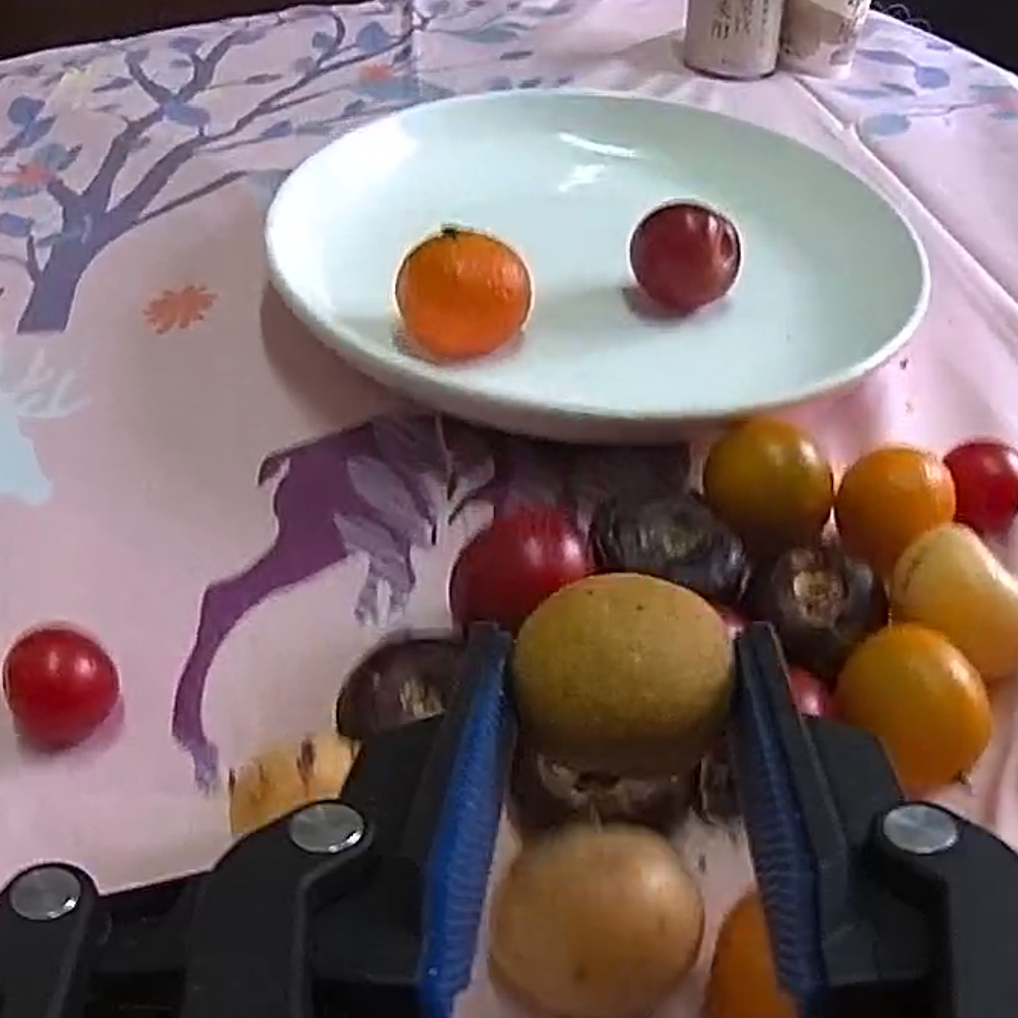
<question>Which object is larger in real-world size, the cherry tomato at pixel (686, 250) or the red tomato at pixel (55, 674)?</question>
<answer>The cherry tomato</answer>
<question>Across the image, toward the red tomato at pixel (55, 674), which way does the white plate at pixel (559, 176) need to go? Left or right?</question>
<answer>Left</answer>
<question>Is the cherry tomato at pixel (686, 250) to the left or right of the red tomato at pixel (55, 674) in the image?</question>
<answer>Right</answer>
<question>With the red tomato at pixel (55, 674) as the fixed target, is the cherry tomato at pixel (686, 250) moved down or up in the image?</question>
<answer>Down</answer>
